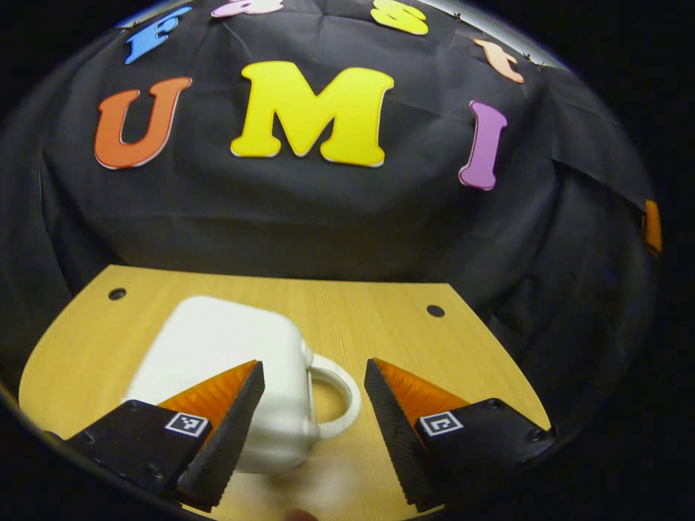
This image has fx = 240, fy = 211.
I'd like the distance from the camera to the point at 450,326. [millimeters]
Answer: 536 mm
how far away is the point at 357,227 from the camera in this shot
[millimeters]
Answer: 561 mm
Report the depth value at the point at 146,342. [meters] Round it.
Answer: 0.30 m
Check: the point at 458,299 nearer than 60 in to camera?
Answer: yep
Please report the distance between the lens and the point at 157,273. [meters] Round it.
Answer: 0.49 m
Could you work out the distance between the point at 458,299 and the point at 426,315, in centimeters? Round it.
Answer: 17 cm
